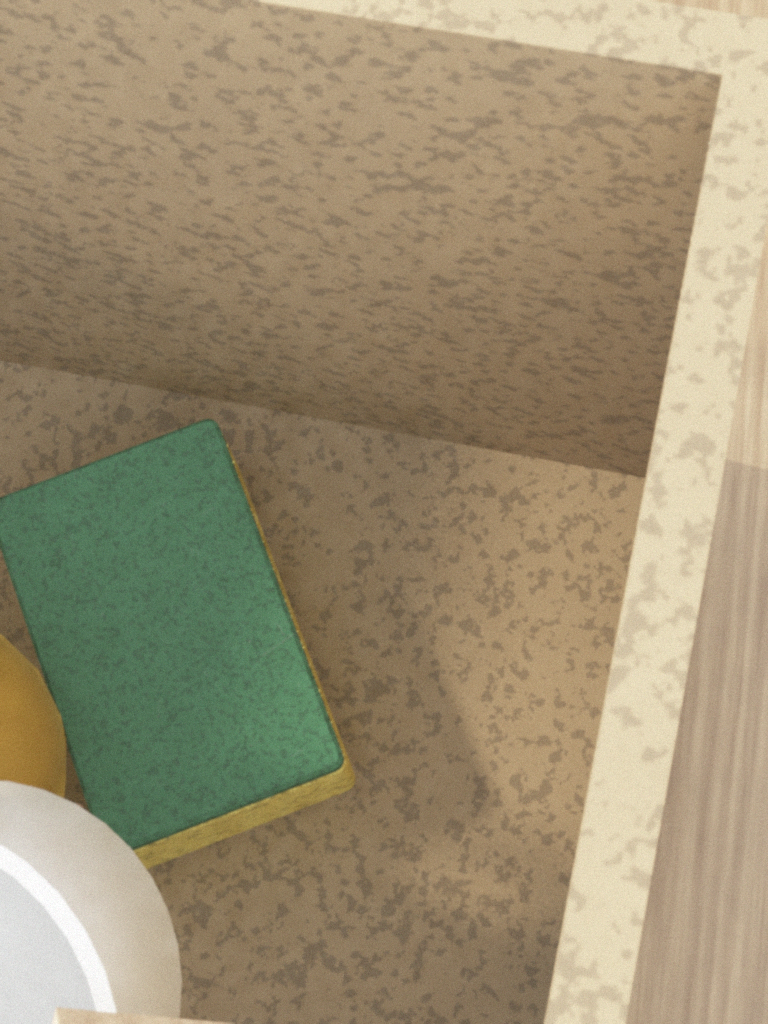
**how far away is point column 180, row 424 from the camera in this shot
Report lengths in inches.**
21.0 inches

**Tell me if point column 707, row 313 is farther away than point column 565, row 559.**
nope

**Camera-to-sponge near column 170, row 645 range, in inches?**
18.9 inches

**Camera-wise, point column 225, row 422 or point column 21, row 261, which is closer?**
point column 21, row 261

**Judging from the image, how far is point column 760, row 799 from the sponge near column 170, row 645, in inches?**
5.8 inches

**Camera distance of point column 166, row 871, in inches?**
19.8 inches

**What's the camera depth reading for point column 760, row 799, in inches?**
19.8 inches

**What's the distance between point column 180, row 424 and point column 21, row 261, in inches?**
3.3 inches

